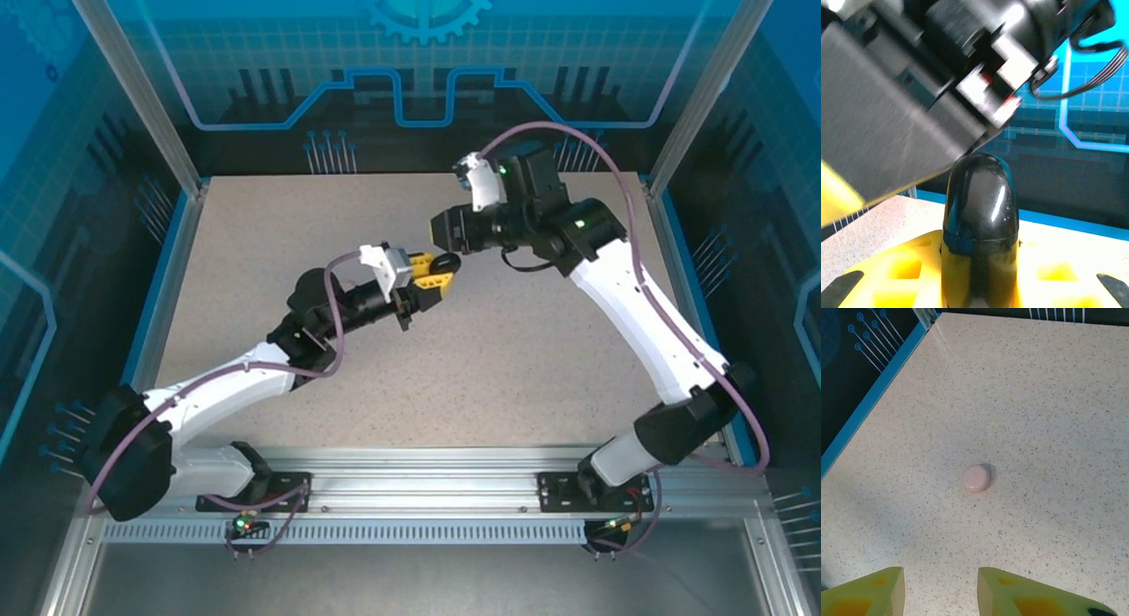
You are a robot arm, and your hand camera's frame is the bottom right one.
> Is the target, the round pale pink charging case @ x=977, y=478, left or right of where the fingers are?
Right!
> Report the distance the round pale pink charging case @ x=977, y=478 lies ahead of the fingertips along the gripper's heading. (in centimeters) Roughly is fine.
That'd be 35 cm.
